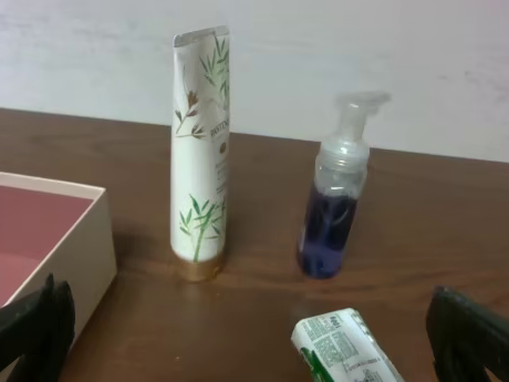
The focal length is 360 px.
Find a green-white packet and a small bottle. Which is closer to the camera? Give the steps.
Green-white packet: pixel (334, 342), depth ≈ 24.8 cm
Small bottle: pixel (344, 154), depth ≈ 29.4 cm
Comparison: 24.8 < 29.4
Closer: green-white packet
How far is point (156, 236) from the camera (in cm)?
37.2
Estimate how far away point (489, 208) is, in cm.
48.1
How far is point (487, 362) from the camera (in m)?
0.072
